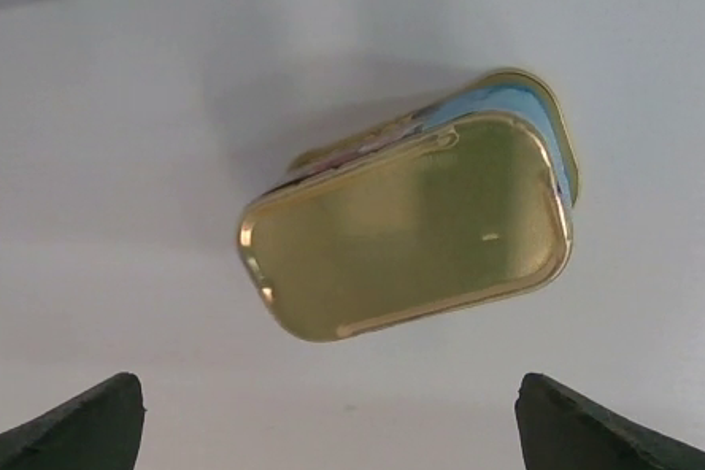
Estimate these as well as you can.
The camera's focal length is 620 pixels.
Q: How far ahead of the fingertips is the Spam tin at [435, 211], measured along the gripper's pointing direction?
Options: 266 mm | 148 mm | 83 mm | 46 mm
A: 46 mm
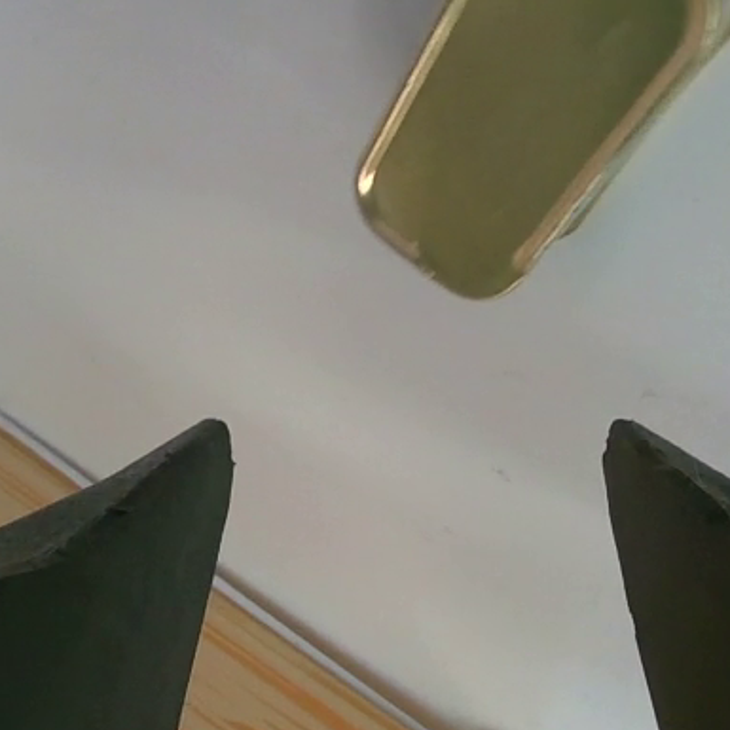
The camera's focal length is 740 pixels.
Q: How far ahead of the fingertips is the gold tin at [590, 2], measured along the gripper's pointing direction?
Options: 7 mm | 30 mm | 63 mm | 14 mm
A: 63 mm
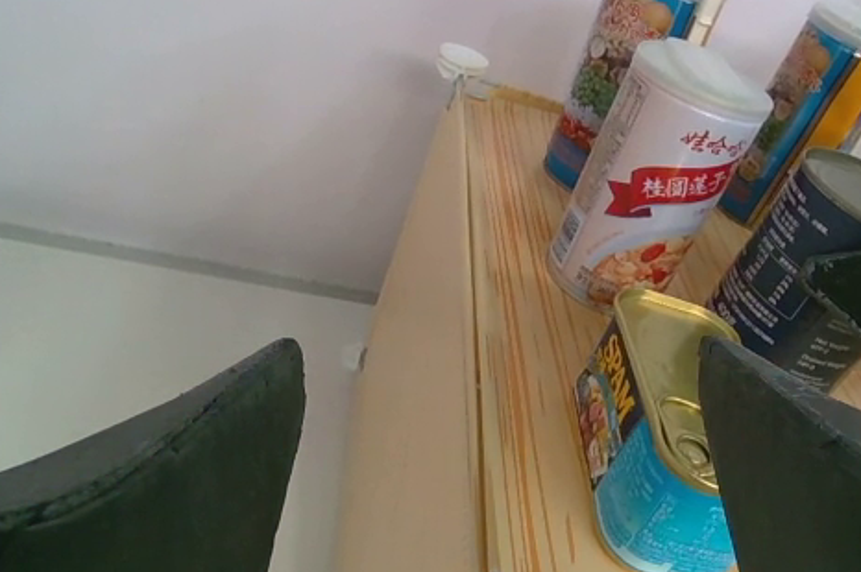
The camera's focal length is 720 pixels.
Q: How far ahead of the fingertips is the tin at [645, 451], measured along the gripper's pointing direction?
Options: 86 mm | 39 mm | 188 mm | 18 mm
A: 18 mm
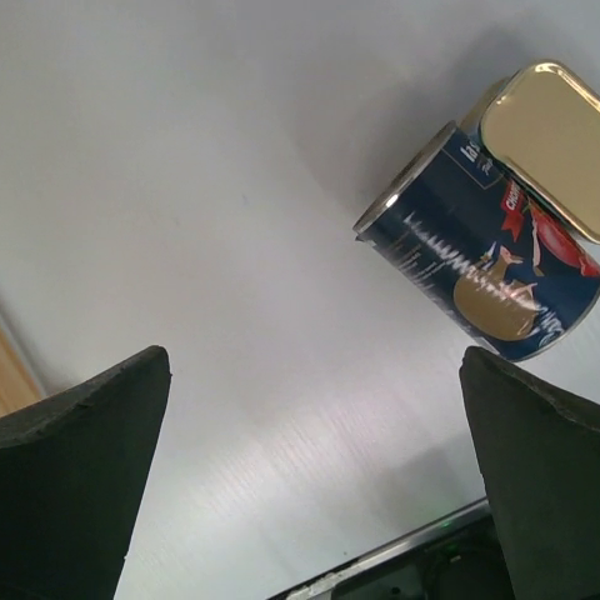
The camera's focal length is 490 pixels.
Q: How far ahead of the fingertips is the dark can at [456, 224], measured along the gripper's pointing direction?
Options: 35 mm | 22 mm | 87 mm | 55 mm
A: 87 mm
